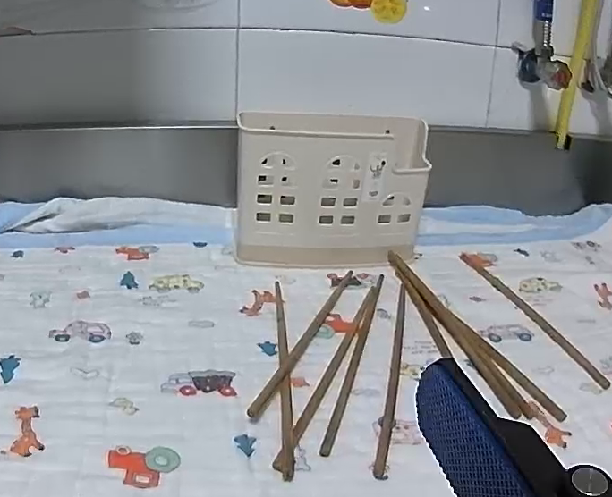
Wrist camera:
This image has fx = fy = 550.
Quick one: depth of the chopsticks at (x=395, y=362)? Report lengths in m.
about 0.439 meters
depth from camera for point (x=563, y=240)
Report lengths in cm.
about 67.2 centimeters
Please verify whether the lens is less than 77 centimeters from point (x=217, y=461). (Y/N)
Y
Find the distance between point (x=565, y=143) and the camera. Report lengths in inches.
about 28.0 inches
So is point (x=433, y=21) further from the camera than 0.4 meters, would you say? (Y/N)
Y
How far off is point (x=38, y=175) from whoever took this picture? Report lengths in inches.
about 22.4 inches
